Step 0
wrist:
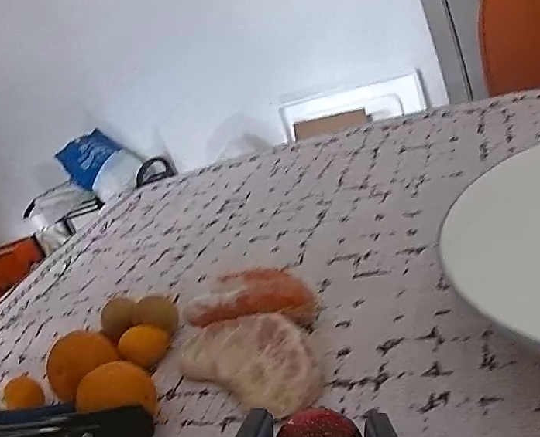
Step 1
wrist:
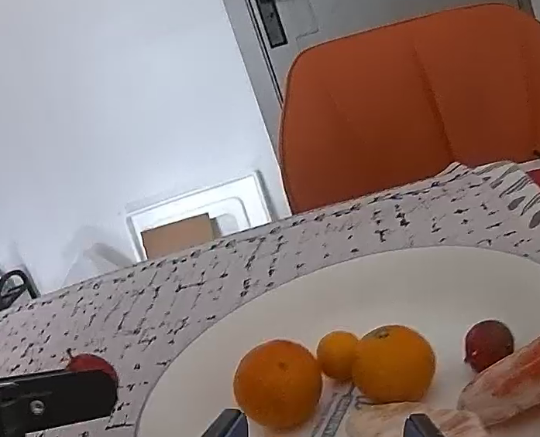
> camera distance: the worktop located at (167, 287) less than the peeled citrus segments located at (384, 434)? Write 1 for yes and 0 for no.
0
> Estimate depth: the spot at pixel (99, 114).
It's about 181 cm away.
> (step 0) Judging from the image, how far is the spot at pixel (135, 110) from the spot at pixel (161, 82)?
roughly 16 cm
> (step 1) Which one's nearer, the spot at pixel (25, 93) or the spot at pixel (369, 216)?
Should be the spot at pixel (369, 216).
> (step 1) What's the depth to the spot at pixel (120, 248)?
195 cm.
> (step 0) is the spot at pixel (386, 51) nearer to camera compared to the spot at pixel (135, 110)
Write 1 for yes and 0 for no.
1
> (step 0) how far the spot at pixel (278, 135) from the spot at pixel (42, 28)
About 102 cm, straight-line.
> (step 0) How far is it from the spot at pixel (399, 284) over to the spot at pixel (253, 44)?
Around 166 cm, point to point.
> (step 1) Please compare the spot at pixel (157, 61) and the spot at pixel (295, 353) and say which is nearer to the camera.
Pretty sure it's the spot at pixel (295, 353).
